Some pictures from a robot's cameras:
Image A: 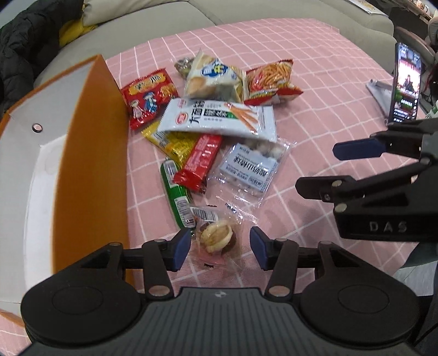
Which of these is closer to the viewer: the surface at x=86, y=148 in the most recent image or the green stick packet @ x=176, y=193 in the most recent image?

surface at x=86, y=148 in the most recent image

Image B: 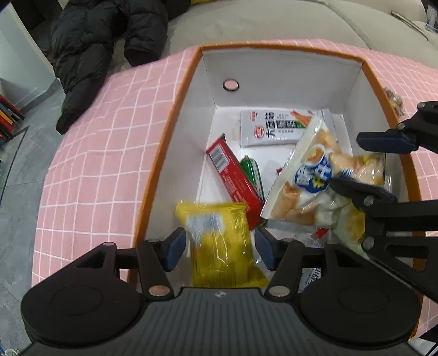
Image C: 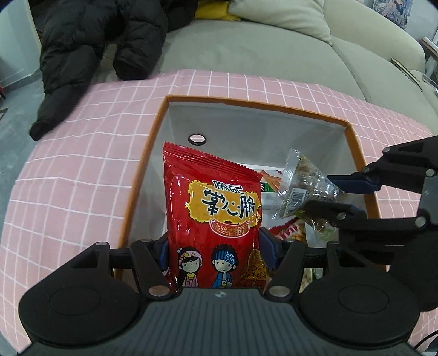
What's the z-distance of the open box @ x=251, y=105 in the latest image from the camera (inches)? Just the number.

8.0

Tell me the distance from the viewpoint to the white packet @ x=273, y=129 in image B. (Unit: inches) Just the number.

10.6

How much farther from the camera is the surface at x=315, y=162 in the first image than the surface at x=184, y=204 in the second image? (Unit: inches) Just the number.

3.1

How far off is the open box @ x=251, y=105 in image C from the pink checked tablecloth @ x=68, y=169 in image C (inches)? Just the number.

11.5

